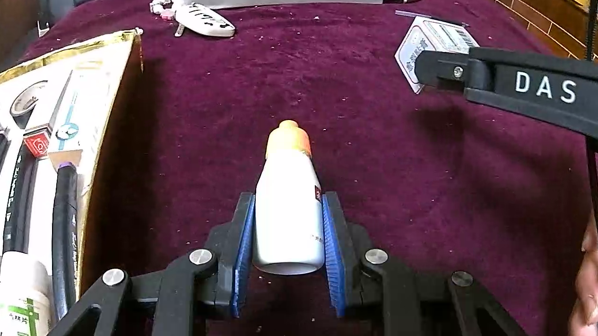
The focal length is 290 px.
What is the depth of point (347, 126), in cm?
20.4
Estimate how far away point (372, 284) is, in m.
0.070
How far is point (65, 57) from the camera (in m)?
0.234
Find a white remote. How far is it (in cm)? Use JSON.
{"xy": [195, 17], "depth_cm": 29.6}
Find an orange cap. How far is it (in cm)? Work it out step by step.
Pixel: (288, 136)
Edge pixels: (268, 139), (308, 138)
Apparent size = sqrt((308 - 268)**2 + (139 - 138)**2) = 40 px
Physical size ~ 1.9 cm
Distance from the camera = focal length * physical size / apparent size = 290 * 1.9 / 40 = 13.8 cm
